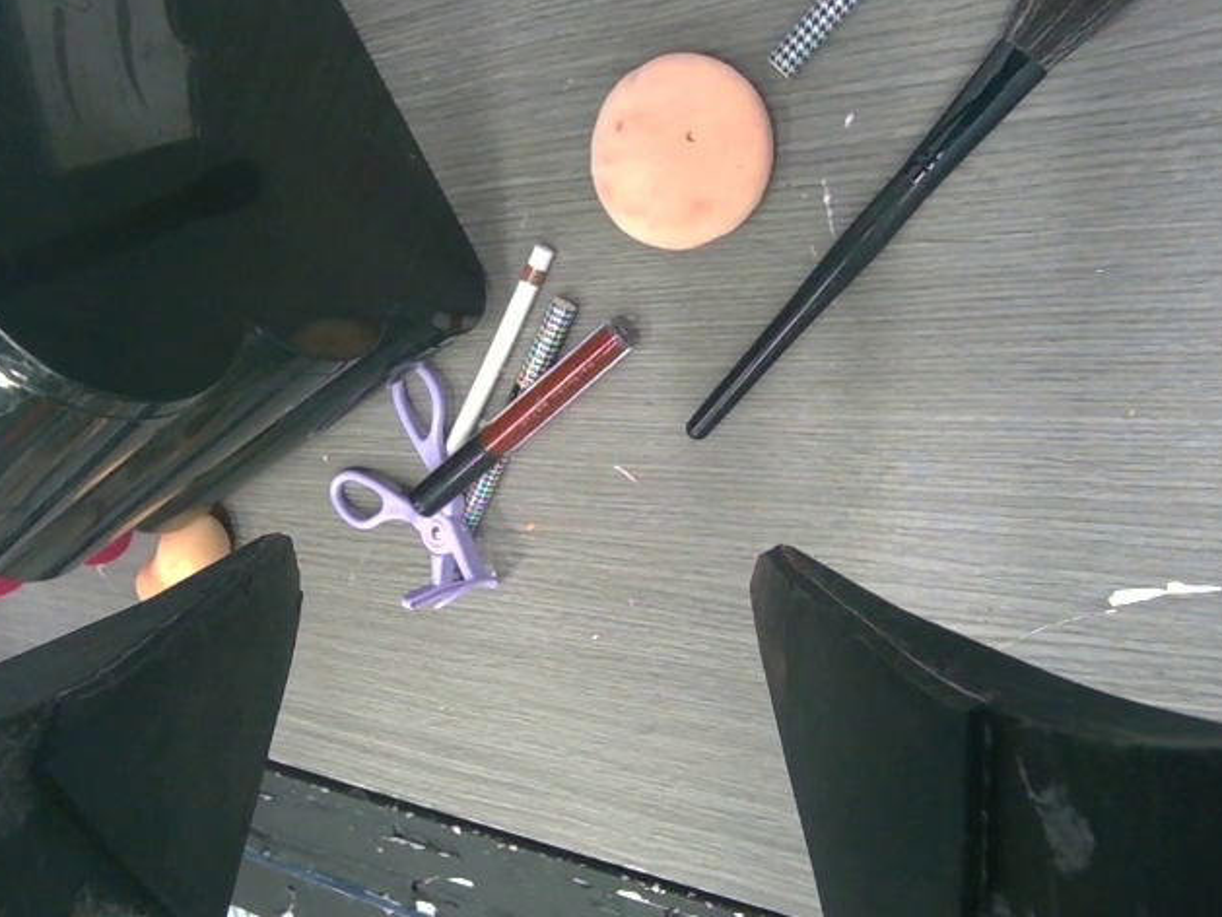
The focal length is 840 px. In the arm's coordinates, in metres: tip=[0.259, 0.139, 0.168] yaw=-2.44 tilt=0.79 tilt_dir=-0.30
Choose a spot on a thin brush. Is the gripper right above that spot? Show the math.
Thin brush: at (1011, 76)
Going straight down, the gripper lands at: (749, 420)
Error right in the image ≈ 0.067 m
Error up in the image ≈ 0.101 m
Image right, in the arm's axes = (cos(yaw), sin(yaw)) = (cos(-2.44), sin(-2.44)) = (-0.764, -0.645)
Image up, in the arm's axes = (-sin(yaw), cos(yaw)) = (0.645, -0.764)
Move = error right × image right + error up × image up = 0.067 × (-0.764, -0.645) + 0.101 × (0.645, -0.764) = (0.014, -0.120) m
Target = tip + move = (0.259, 0.139) + (0.014, -0.120) = (0.273, 0.019) m
Distance to move = √(0.014² + (-0.120)²) = 0.121 m
Lined up (within 0.02 m)? 0.121 ≥ 0.02, so no
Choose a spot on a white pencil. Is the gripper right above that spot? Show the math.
White pencil: at (541, 257)
Going straight down, the gripper lands at: (749, 420)
Error right in the image ≈ -0.075 m
Error up in the image ≈ 0.053 m
Image right, in the arm's axes = (cos(yaw), sin(yaw)) = (cos(-2.44), sin(-2.44)) = (-0.764, -0.645)
Image up, in the arm's axes = (-sin(yaw), cos(yaw)) = (0.645, -0.764)
Move = error right × image right + error up × image up = -0.075 × (-0.764, -0.645) + 0.053 × (0.645, -0.764) = (0.091, 0.008) m
Target = tip + move = (0.259, 0.139) + (0.091, 0.008) = (0.350, 0.147) m
Distance to move = √(0.091² + 0.008²) = 0.091 m
Lined up (within 0.02 m)? 0.091 ≥ 0.02, so no
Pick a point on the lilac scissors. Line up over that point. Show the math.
Lilac scissors: at (461, 576)
Going straight down, the gripper lands at: (749, 420)
Error right in the image ≈ -0.112 m
Error up in the image ≈ -0.073 m
Image right, in the arm's axes = (cos(yaw), sin(yaw)) = (cos(-2.44), sin(-2.44)) = (-0.764, -0.645)
Image up, in the arm's axes = (-sin(yaw), cos(yaw)) = (0.645, -0.764)
Move = error right × image right + error up × image up = -0.112 × (-0.764, -0.645) + (-0.073) × (0.645, -0.764) = (0.038, 0.128) m
Target = tip + move = (0.259, 0.139) + (0.038, 0.128) = (0.297, 0.267) m
Distance to move = √(0.038² + 0.128²) = 0.134 m
Lined up before the move (within 0.02 m)? 0.134 ≥ 0.02, so no
